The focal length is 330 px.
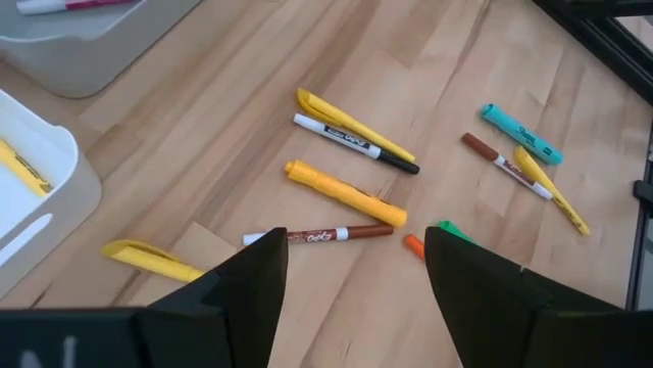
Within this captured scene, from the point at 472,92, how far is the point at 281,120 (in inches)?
9.73

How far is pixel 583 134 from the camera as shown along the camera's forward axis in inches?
18.02

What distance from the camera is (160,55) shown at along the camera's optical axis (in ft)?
0.945

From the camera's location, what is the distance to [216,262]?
26.2 cm

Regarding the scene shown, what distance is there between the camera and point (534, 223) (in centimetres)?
38.5

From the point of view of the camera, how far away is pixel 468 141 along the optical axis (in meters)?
0.375

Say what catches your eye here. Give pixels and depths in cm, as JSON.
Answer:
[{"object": "yellow marker", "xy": [21, 168], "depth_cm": 22.7}, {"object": "brown marker", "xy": [318, 235], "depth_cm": 28.7}]

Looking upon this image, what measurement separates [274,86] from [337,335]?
233 millimetres

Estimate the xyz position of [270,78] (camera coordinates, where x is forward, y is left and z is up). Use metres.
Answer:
(0.318, 0.056, 0.105)

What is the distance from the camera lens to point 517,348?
0.063 meters

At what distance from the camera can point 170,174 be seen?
10.49 inches

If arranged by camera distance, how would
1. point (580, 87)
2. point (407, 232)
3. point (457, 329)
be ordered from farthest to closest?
point (580, 87) → point (407, 232) → point (457, 329)

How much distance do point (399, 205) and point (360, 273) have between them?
79 mm

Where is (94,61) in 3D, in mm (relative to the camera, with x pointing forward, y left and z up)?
(236, 169, 90)

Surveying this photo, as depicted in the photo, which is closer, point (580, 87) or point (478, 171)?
point (478, 171)

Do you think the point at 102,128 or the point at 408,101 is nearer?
the point at 102,128

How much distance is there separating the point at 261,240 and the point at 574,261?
0.439 m

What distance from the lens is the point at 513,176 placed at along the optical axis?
1.272 feet
